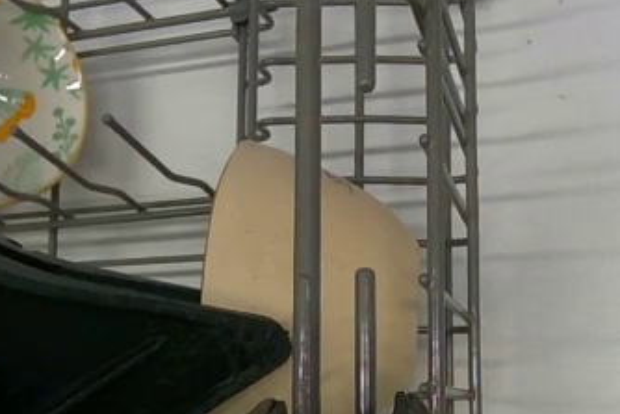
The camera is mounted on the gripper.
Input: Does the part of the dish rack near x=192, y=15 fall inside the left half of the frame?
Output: Yes.
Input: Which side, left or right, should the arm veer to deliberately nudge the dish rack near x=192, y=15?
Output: Left.
